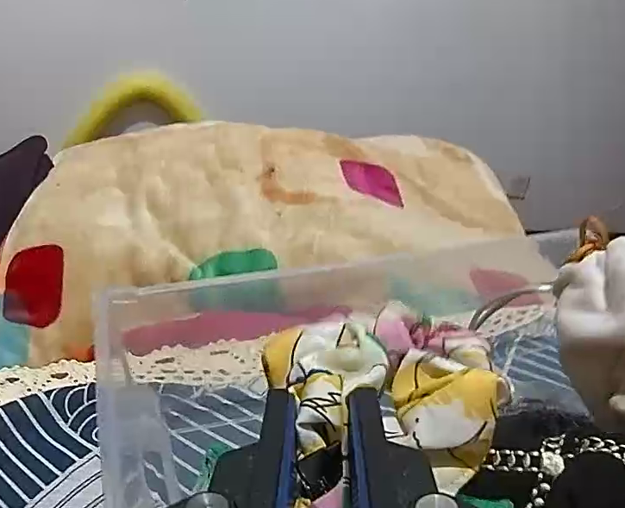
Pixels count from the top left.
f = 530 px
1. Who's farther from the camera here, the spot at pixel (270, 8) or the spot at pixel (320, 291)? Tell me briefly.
The spot at pixel (270, 8), by depth.
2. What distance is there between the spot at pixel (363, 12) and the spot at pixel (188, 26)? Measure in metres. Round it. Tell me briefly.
Around 0.5 m, point to point.
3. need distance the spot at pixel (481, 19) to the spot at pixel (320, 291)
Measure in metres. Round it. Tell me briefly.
My estimate is 1.5 m.
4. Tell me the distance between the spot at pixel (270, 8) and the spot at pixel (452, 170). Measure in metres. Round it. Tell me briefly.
I get 0.8 m.
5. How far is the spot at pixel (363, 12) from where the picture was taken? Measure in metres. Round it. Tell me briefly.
Around 1.4 m.
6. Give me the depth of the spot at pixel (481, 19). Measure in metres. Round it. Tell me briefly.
The depth is 1.5 m.
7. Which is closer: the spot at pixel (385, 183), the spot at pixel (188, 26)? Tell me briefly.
The spot at pixel (385, 183), by the look of it.
